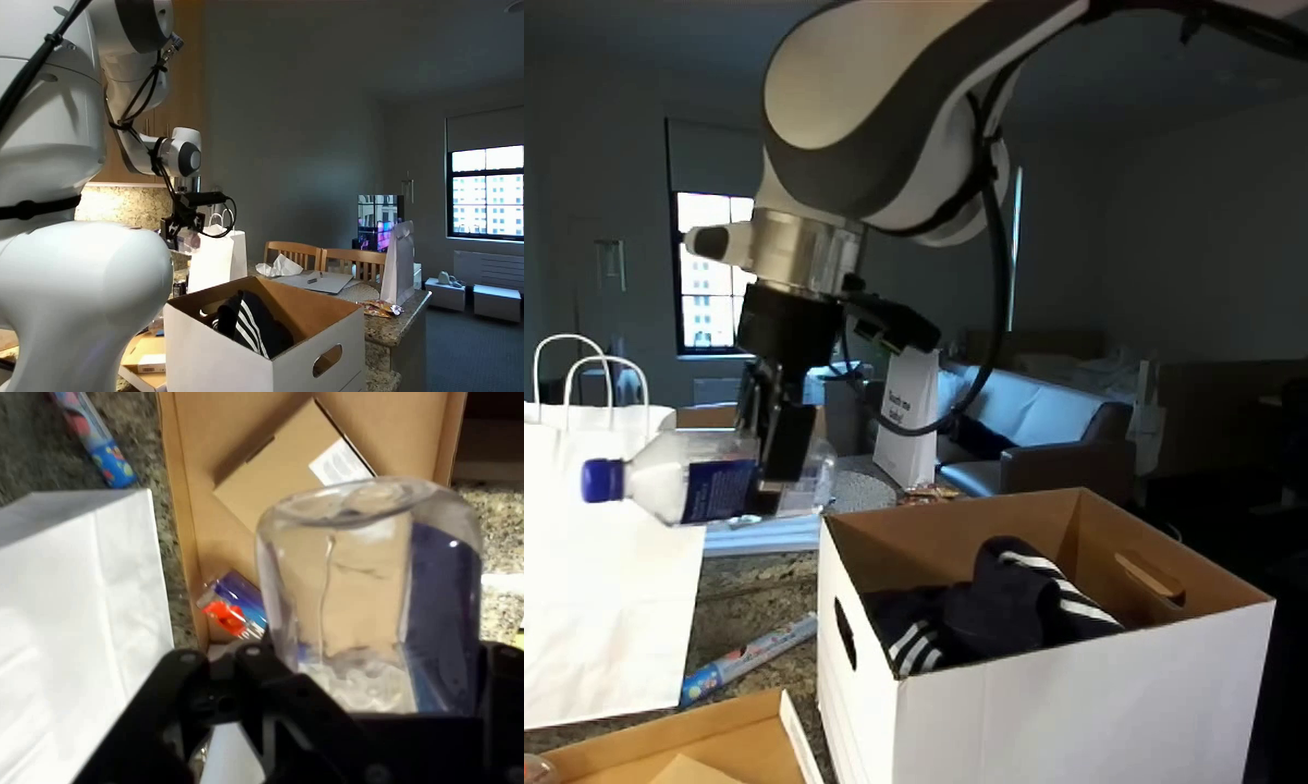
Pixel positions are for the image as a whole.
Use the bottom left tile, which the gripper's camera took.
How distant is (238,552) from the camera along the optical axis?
56.7 centimetres

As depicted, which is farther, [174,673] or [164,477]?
[164,477]

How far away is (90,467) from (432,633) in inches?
19.68

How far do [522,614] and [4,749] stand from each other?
25.55 inches

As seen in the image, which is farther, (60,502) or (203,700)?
(60,502)

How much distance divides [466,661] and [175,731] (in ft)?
0.324

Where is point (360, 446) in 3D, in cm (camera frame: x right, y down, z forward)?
(11.9, -17.0, 47.7)

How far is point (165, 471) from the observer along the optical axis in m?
0.522

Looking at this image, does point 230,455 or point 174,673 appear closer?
point 174,673

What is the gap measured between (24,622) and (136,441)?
0.967 ft

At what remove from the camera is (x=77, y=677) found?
0.367 m

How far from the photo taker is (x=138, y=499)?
48.7cm

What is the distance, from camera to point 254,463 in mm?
478

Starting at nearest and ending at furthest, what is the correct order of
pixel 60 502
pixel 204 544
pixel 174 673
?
pixel 174 673, pixel 60 502, pixel 204 544

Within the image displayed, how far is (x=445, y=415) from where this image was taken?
0.445m

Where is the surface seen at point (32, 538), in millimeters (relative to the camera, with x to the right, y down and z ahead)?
(-168, -36, 304)

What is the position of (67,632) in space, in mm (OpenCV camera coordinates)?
(-165, 38, 351)

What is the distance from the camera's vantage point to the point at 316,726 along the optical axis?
8.4cm

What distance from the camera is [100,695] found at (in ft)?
1.340

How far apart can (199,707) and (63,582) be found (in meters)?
0.276

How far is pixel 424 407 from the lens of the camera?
447 mm

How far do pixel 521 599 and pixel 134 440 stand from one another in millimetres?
580

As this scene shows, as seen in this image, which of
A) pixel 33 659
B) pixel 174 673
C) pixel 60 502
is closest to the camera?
pixel 174 673
